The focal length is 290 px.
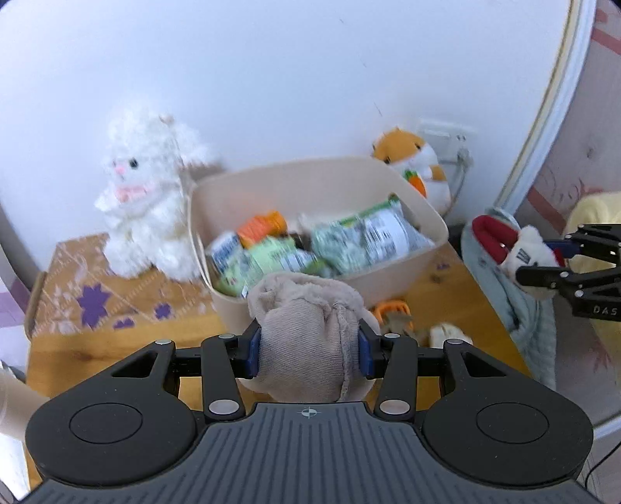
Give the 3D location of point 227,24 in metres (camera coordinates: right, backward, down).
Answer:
(-0.110, -0.270, -0.302)

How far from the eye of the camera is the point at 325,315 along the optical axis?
0.131 metres

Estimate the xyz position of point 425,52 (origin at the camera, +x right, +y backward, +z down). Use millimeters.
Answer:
(209, -408, -381)

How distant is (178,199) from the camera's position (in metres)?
0.341

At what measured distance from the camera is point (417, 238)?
0.367 metres

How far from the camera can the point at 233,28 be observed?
0.912 feet

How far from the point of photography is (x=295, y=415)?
61mm

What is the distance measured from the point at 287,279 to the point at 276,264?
0.596 ft

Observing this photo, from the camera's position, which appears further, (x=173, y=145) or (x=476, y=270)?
(x=476, y=270)

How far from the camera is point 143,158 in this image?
0.301 m

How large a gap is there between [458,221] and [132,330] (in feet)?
2.603

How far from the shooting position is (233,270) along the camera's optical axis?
1.149 ft

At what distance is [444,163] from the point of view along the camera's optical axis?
58.8cm

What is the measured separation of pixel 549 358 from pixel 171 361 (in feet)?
2.570

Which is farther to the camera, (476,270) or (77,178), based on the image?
(476,270)

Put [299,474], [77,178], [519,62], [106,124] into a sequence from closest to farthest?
[299,474]
[106,124]
[77,178]
[519,62]

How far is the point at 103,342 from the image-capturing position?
327mm

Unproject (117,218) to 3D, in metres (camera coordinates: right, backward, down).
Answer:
(-0.271, -0.333, -0.055)

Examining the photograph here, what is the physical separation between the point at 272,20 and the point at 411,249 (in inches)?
14.53

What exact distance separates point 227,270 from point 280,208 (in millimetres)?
151

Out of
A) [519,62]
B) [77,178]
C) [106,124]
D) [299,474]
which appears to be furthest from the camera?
[519,62]

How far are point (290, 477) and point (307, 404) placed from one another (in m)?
0.023
